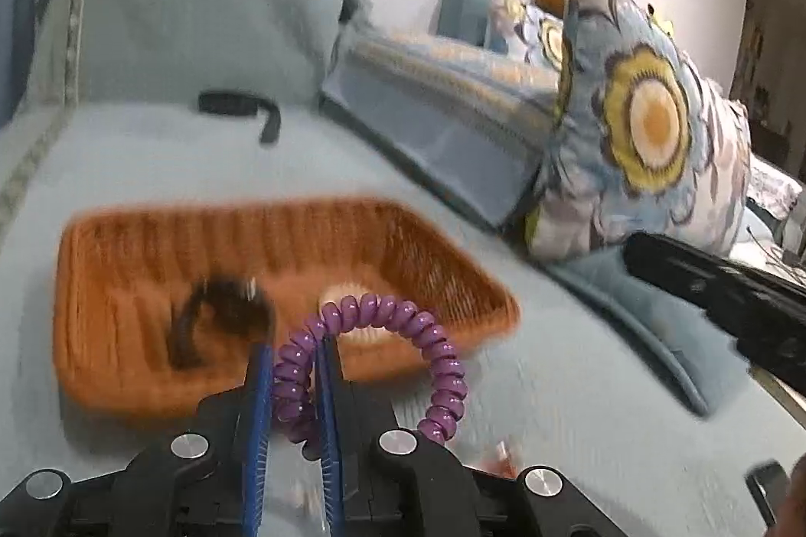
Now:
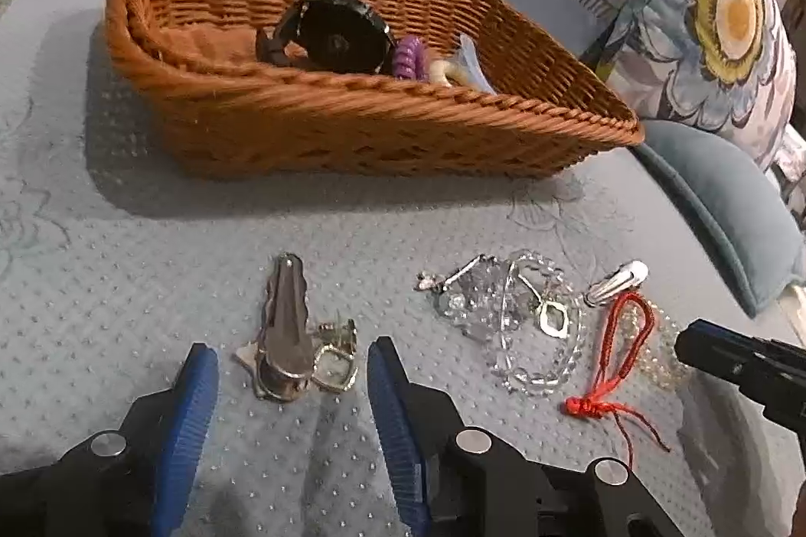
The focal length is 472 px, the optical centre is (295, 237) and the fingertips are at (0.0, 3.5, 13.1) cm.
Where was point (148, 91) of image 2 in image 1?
[76, 398]
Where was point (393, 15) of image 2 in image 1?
[302, 251]
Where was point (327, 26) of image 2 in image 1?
[218, 302]
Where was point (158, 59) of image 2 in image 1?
[81, 374]
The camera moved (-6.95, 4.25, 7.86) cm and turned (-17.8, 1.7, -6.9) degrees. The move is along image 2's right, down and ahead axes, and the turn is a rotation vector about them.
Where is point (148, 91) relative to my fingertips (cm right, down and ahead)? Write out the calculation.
Same point in image 1: (76, 398)
Lens distortion: too large to triangulate
Depth ≈ 12.4 cm
Right of the camera ≈ -4.1 cm
Down from the camera ≈ -4.1 cm
Offset = (right, down, depth) − fingertips = (-4.1, -4.1, 12.4) − (0.0, 3.5, 13.1) = (-4.1, -7.6, -0.7) cm
Between the fingers? no
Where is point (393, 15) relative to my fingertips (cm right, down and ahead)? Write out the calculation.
Same point in image 1: (302, 251)
Lens distortion: too large to triangulate
Depth ≈ 30.3 cm
Right of the camera ≈ 7.0 cm
Down from the camera ≈ -15.7 cm
Offset = (right, down, depth) − fingertips = (7.0, -15.7, 30.3) − (0.0, 3.5, 13.1) = (7.0, -19.2, 17.2) cm
Between the fingers? no
